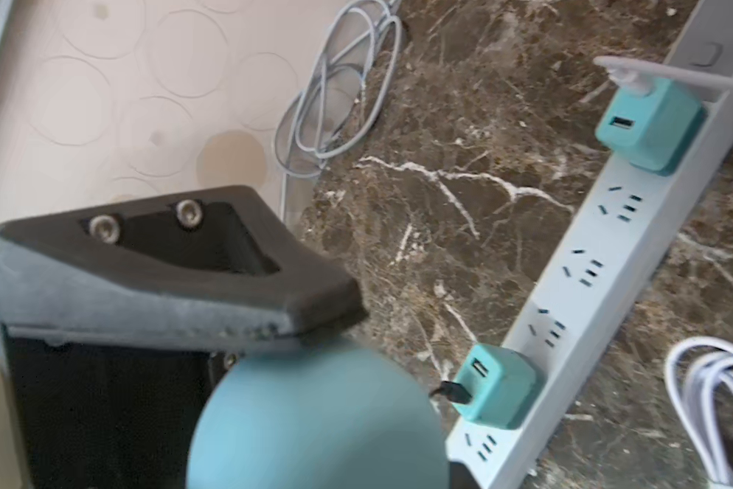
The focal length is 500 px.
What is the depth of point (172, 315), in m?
0.09
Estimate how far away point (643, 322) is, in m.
0.30
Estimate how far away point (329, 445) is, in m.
0.07
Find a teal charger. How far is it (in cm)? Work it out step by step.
Pixel: (649, 127)
Opposite edges: (612, 100), (689, 143)
Span in the image = √((689 − 612)² + (143 − 100)²) = 88 px
Actual span ≈ 4.9 cm
Distance = focal length × actual span ÷ span in the image = 500 × 4.9 ÷ 88 = 27.8 cm
